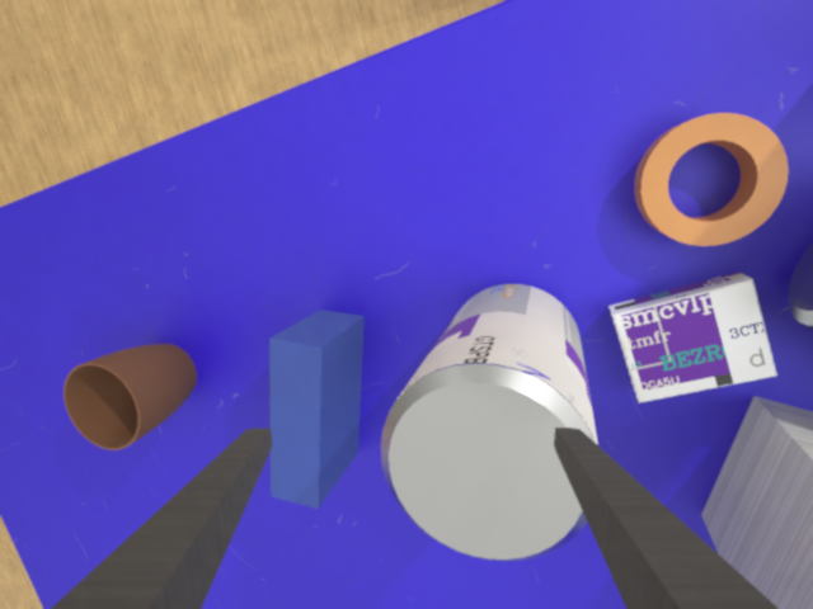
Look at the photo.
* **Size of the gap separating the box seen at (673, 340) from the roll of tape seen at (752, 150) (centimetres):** 1.8 centimetres
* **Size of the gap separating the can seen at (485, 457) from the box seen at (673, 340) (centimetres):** 1.7 centimetres
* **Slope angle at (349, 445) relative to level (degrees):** 90 degrees
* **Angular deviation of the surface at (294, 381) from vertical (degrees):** 90 degrees
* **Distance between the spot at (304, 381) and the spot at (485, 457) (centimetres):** 11.5 centimetres
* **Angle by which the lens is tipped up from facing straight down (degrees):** 22 degrees
